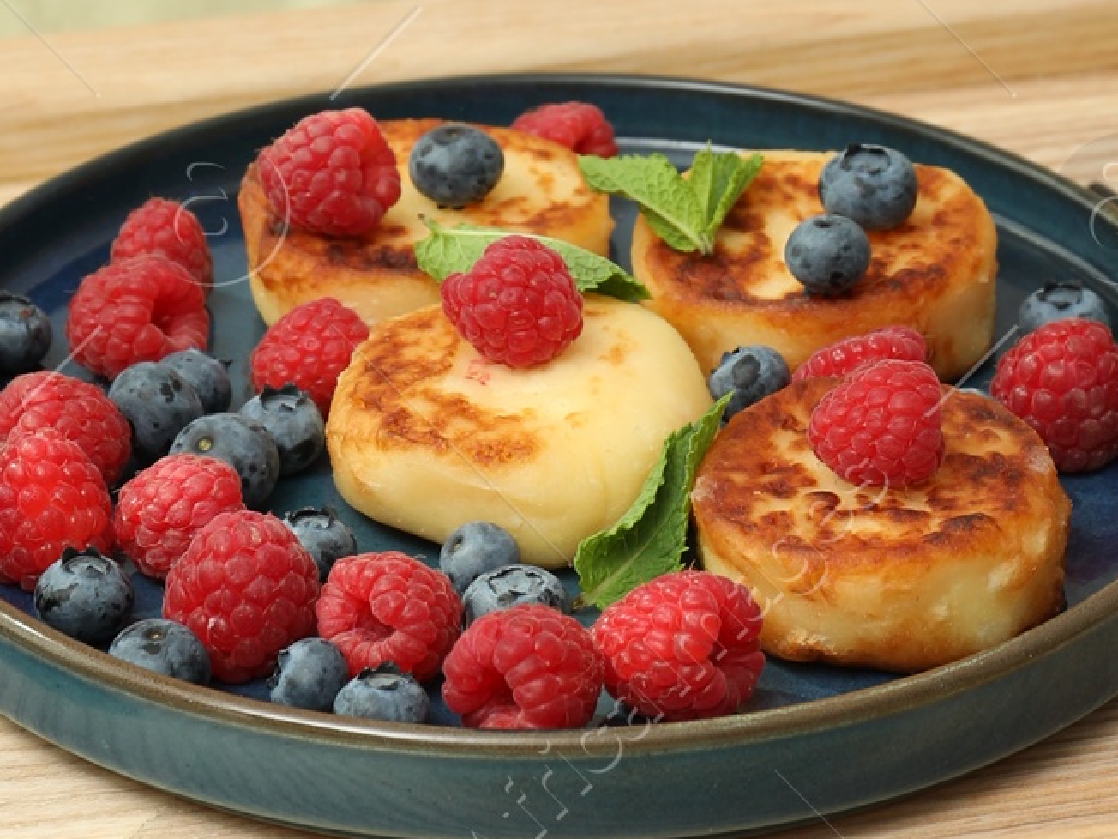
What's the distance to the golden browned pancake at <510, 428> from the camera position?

Approx. 98.3 centimetres.

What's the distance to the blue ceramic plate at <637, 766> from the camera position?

Approx. 90.7 centimetres.

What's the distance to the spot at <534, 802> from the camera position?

Approx. 90.8 centimetres.

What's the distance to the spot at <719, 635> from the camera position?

Approx. 92.4 centimetres.

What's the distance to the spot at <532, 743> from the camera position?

Approx. 90.4 centimetres.

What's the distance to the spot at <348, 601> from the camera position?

Approx. 94.4 centimetres.

